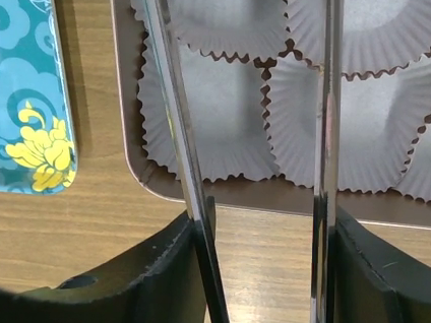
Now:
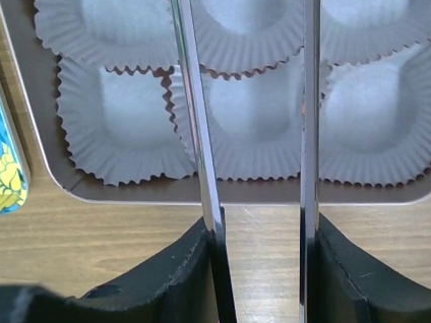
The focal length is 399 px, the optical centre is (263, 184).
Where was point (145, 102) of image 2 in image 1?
[224, 92]
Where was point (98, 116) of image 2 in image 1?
hidden
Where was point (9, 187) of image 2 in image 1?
[53, 165]
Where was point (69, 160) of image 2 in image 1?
[142, 149]
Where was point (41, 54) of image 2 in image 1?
[130, 26]
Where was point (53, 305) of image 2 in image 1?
on the gripper
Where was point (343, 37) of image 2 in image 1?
out of view
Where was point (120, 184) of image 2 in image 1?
hidden
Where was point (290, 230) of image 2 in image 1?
hidden
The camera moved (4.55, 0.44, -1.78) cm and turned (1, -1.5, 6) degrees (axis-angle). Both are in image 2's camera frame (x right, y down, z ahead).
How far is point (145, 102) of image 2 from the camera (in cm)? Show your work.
Match in image 1: (224, 92)
Lens distortion: small
Corrected for the turn = (224, 92) rotated by (-1, 1.5, -6) degrees = (226, 104)
Disparity in x = 226 - 145 = 81 px
Pixels from centre = 226 - 263 = -37 px
Depth = (focal length * move right - pixels from centre * move ahead) / disparity = (399 * 4.55 - (-37) * (-1.78)) / 81 = (1815.45 - 65.86) / 81 = 1749.59 / 81 = 21.6 cm
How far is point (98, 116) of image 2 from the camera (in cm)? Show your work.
Match in image 1: hidden, so can't triangulate
Estimated depth ~ 21.5 cm
